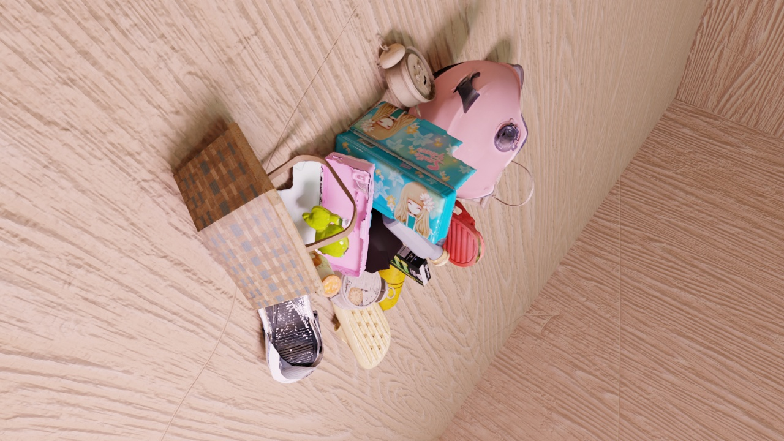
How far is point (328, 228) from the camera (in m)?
0.854
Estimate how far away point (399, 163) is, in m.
0.843
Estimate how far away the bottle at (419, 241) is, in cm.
98.5
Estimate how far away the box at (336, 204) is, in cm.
91.9
